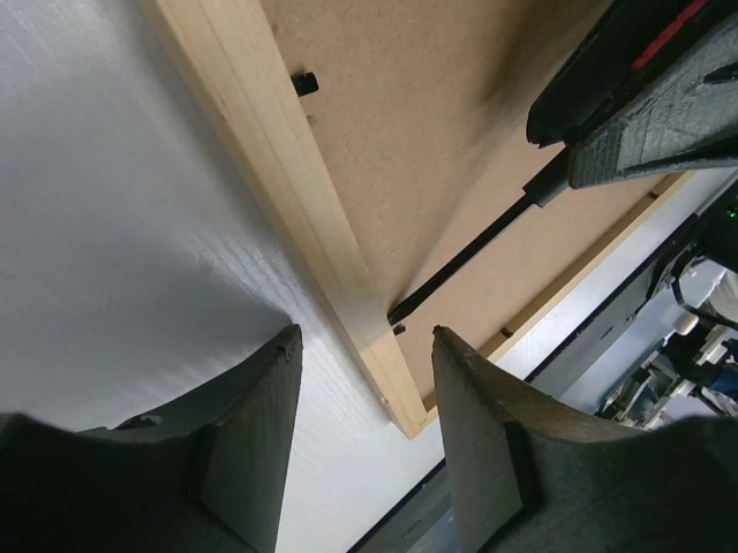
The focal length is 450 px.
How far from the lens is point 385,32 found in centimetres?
10.0

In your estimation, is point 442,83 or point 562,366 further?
point 562,366

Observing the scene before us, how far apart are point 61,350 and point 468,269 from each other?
14.3 centimetres

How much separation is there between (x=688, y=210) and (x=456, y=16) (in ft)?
1.30

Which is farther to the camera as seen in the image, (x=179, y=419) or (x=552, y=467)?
(x=179, y=419)

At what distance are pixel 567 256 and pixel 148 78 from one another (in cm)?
23.1

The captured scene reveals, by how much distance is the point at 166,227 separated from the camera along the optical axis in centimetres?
9.7

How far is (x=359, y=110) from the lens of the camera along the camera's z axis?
0.356 ft

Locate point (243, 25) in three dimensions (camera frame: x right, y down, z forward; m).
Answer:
(-0.022, -0.044, 0.077)

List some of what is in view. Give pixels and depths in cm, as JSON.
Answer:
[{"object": "thin light wood rail", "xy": [287, 173], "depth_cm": 9.9}, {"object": "small black retaining clip", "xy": [305, 83], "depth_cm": 9.4}]

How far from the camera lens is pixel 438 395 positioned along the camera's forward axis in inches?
5.28

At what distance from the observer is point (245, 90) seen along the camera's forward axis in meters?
0.08

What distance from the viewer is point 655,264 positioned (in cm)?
43.2

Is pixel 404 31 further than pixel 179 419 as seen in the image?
Yes

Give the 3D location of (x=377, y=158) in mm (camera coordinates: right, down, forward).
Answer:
(2, -33, 121)

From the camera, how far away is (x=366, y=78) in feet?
0.34

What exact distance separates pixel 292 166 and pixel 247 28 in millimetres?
29

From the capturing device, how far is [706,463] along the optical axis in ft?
0.11
